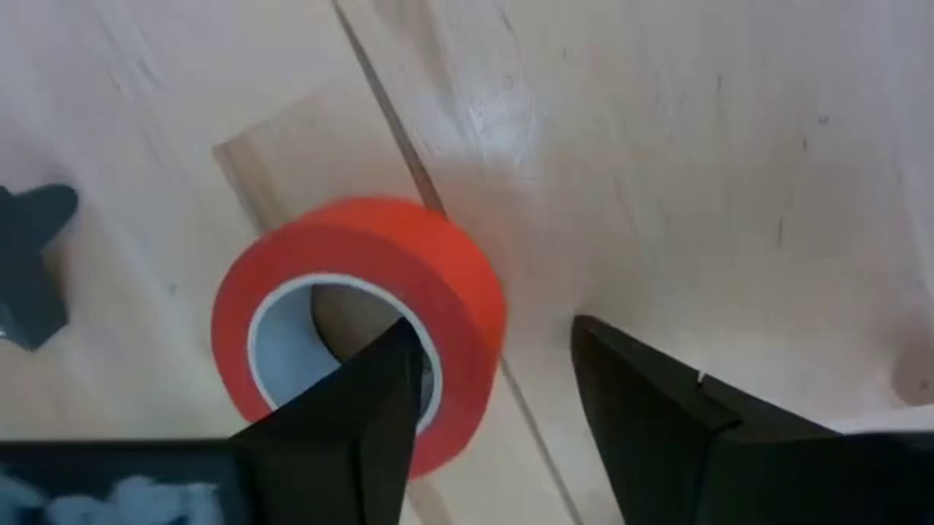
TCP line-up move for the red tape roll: left by 3 cm / up by 3 cm
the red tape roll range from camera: 9 cm
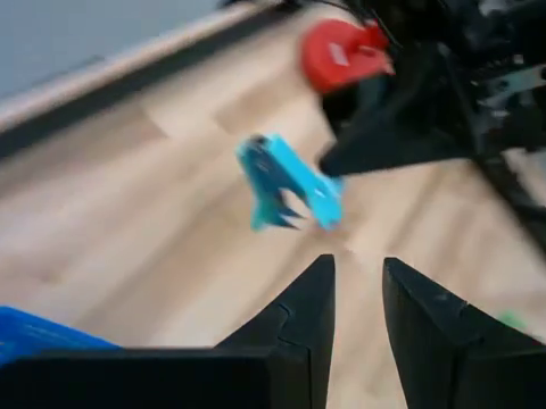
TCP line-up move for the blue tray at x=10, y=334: left by 21 cm / down by 10 cm
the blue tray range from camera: 23 cm
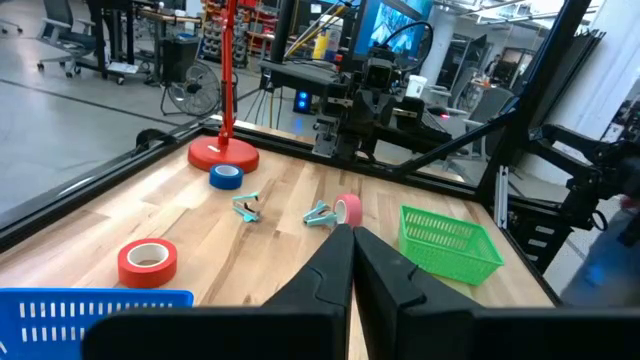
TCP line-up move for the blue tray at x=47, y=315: left by 25 cm / down by 15 cm
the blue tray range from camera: 28 cm
